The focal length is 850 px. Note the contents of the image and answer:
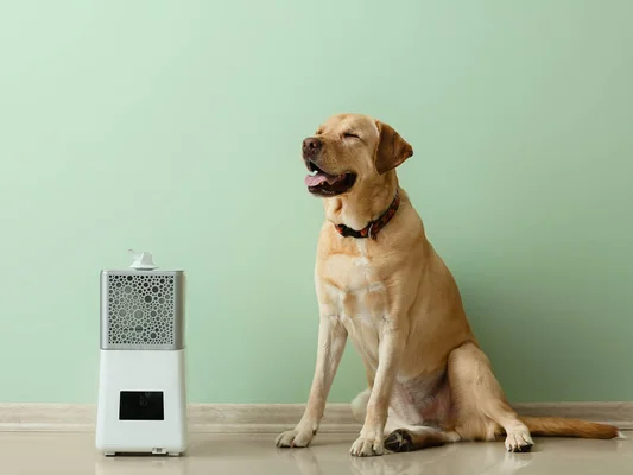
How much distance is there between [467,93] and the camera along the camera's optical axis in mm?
2952

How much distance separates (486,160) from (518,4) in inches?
21.9

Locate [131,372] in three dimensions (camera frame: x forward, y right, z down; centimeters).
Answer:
(242, -53, 38)

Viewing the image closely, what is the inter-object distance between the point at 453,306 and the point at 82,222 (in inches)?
50.7

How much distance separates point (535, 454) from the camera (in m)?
2.40

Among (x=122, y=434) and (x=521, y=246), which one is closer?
(x=122, y=434)

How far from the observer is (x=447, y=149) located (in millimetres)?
2950

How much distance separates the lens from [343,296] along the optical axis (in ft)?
8.18

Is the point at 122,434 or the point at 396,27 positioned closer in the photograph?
the point at 122,434

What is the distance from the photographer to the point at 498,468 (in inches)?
86.1

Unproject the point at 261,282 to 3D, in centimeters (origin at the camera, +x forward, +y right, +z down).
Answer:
(293, -19, 15)

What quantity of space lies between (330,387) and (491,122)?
1.07 m

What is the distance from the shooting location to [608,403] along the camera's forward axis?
292 cm

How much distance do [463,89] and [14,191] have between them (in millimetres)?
1591

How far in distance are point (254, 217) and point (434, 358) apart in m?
0.78

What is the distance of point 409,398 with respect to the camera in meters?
2.70

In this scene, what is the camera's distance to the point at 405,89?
2.95 m

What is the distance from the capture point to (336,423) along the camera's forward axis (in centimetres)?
290

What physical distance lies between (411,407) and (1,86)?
5.78 feet

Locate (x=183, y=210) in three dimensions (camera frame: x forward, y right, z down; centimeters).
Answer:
(292, -46, -9)

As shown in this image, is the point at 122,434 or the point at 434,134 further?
the point at 434,134
